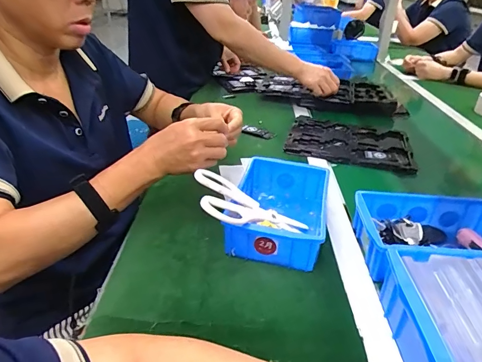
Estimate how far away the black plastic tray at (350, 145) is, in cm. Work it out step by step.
Endpoints: (287, 134), (413, 156)
Actual span ≈ 29.6 cm
Span in the image = √((413 - 287)² + (156 - 134)²) = 128 px
Focal length ≈ 370 px
Distance = focal length · actual span / span in the image = 370 · 29.6 / 128 = 85.6 cm
